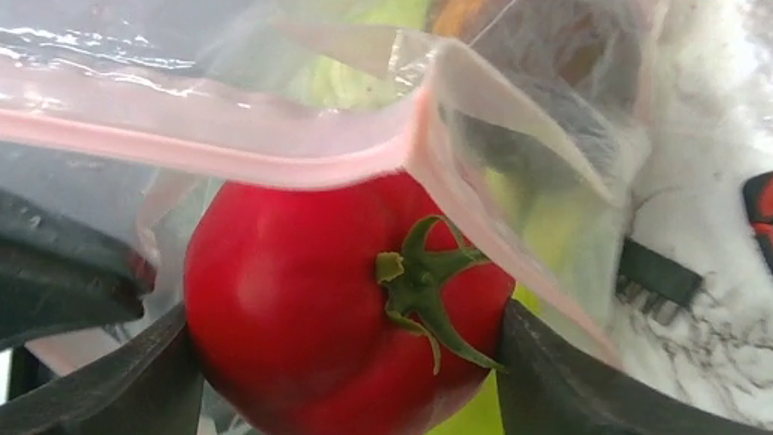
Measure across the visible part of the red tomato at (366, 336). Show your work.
Real span ≈ 6.7 cm
Edge pixels: (222, 189), (446, 417)
Apparent span = √((446 − 222)² + (417 − 189)²) = 320 px
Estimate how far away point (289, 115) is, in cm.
7.8
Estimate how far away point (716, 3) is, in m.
0.249
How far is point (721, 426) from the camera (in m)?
0.068
